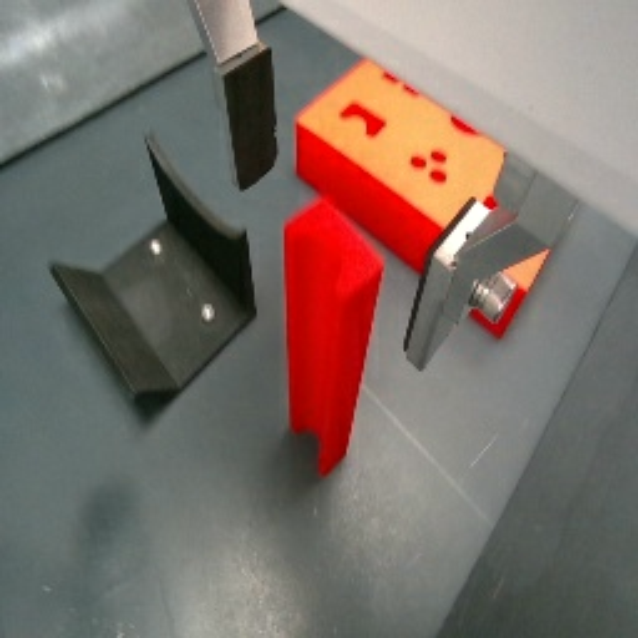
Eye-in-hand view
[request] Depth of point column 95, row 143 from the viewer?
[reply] 421 mm.
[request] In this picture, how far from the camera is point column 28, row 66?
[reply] 405 mm.
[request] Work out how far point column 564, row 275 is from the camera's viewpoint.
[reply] 351 mm.
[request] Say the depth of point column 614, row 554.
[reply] 197 mm.
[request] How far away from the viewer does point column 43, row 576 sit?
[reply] 237 mm.
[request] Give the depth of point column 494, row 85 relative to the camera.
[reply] 69 mm.
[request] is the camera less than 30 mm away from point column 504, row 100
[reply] Nope.
